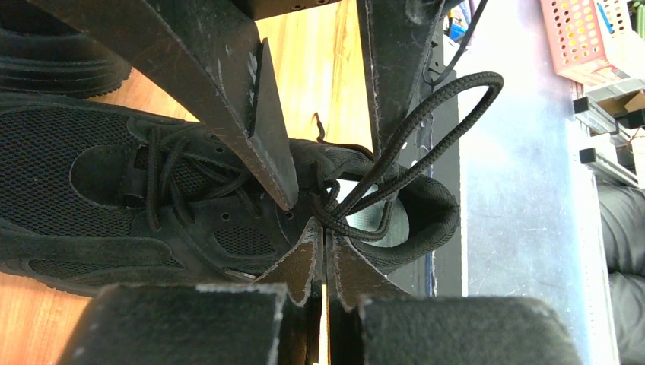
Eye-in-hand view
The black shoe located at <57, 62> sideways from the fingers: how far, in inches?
Left: 5.0 inches.
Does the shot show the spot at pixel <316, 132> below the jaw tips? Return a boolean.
False.
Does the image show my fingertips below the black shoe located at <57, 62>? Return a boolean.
True.
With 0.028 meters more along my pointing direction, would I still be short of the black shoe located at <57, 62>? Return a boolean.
True
